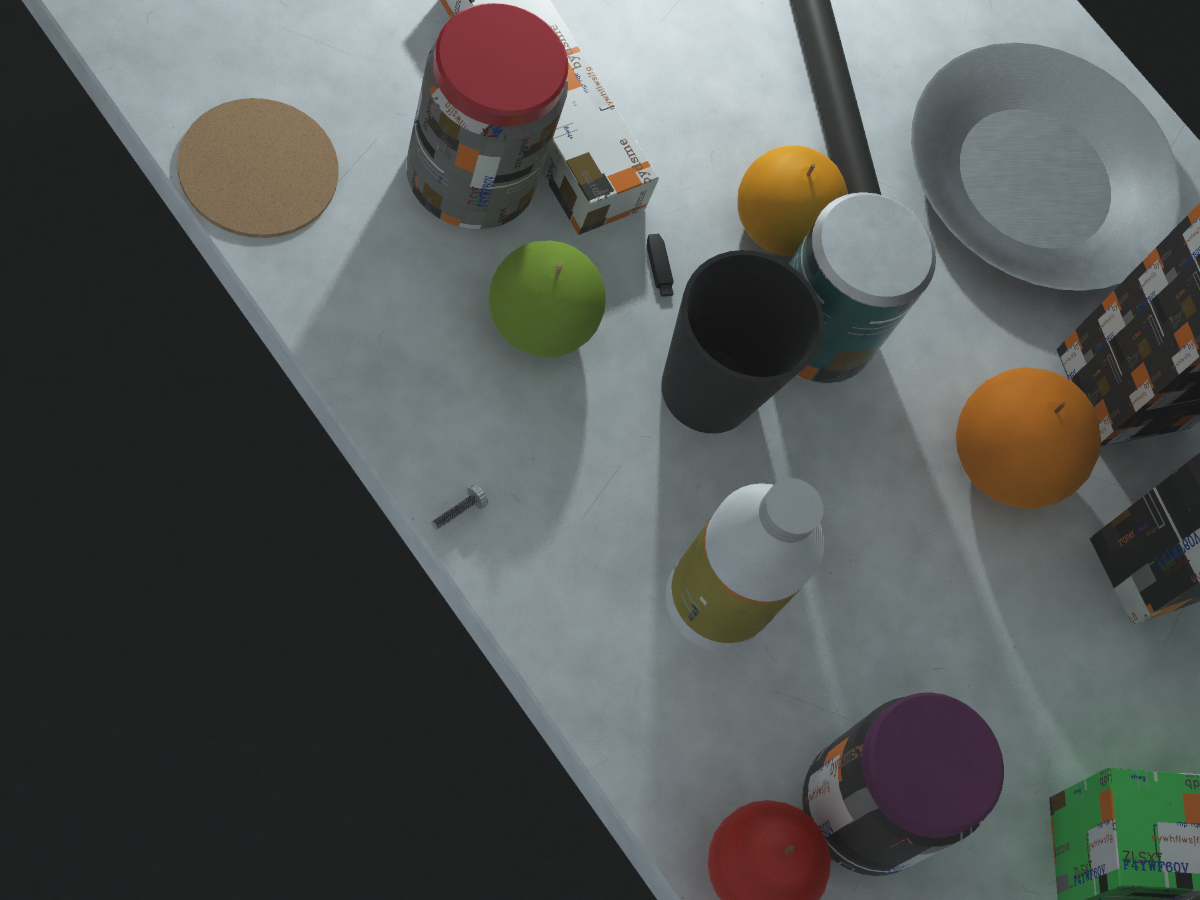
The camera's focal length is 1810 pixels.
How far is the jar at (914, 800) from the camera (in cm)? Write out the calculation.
True span ≈ 7.6 cm
Edge pixels: (866, 716), (942, 848)
Span in the image = √((942 − 866)² + (848 − 716)²) = 152 px
Depth = focal length × true span ÷ span in the image = 1810 × 7.6 ÷ 152 = 90.5 cm
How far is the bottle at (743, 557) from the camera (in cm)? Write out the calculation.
True span ≈ 5.8 cm
Edge pixels: (707, 523), (789, 599)
Span in the image = √((789 − 707)² + (599 − 523)²) = 112 px
Depth = focal length × true span ÷ span in the image = 1810 × 5.8 ÷ 112 = 93.7 cm
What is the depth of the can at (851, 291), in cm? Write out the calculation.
True span ≈ 7.2 cm
Edge pixels: (798, 249), (896, 326)
Span in the image = √((896 − 798)² + (326 − 249)²) = 125 px
Depth = focal length × true span ÷ span in the image = 1810 × 7.2 ÷ 125 = 104.3 cm
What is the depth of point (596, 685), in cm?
100.4
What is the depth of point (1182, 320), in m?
1.027
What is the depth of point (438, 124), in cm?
101.9
